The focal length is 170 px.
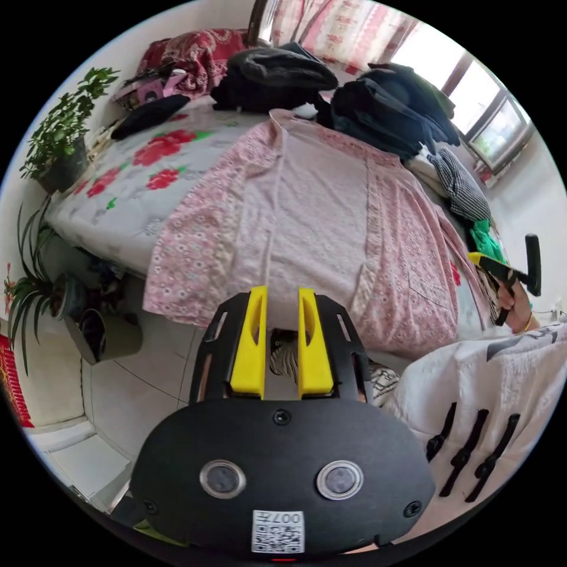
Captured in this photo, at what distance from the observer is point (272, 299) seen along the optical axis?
233 mm

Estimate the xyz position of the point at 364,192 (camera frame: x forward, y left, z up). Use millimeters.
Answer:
(332, -185, 224)

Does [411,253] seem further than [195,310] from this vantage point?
Yes

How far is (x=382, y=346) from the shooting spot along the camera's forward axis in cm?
25.7

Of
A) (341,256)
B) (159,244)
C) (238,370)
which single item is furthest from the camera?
(341,256)

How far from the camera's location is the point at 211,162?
11.32 inches

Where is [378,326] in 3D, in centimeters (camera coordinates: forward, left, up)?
(24.2, -15.0, -6.3)

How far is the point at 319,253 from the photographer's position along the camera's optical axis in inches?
9.95

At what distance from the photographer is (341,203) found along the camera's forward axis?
0.304 metres

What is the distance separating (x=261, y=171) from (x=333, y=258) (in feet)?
0.731

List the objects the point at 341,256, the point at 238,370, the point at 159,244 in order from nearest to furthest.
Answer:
the point at 238,370
the point at 159,244
the point at 341,256

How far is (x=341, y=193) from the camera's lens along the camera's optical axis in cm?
31.4

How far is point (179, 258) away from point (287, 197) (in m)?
0.209

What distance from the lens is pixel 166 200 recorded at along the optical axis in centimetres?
23.7

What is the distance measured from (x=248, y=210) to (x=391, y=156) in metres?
0.548

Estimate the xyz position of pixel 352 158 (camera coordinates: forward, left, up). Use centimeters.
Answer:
(37.5, -19.1, 37.5)

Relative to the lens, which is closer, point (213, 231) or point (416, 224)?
point (213, 231)

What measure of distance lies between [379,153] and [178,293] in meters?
0.674

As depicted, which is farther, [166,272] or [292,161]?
[292,161]

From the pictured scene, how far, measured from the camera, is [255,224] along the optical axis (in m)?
0.239

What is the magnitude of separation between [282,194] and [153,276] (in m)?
0.253

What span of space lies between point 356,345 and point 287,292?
0.162 m

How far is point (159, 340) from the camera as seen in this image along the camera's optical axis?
90.6 cm
